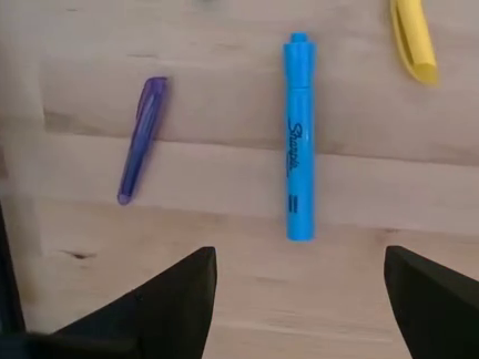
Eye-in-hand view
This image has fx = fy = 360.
(1) To make the blue marker at (x=297, y=135) bump the yellow marker at (x=414, y=40) by a sideways shove, should the shove go rightward or leftward, as the camera sees it?
Solution: Rightward.
(2) Which way, right or left, would the purple marker at (x=141, y=140) travel in the picture if someone kicked it straight away from the yellow marker at (x=414, y=40)?
Solution: Left.
(3) If the blue marker at (x=297, y=135) tows the purple marker at (x=141, y=140) behind it, which way is the pair heading in the image, left or right?
Solution: Right.
